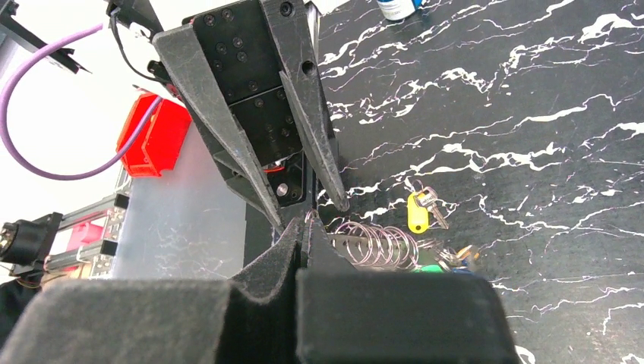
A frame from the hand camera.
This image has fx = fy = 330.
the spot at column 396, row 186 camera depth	40.0 cm
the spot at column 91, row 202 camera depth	84.3 cm
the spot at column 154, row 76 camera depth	32.8 cm
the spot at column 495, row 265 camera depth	31.3 cm
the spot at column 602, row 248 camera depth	27.6 cm
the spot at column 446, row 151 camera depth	38.4 cm
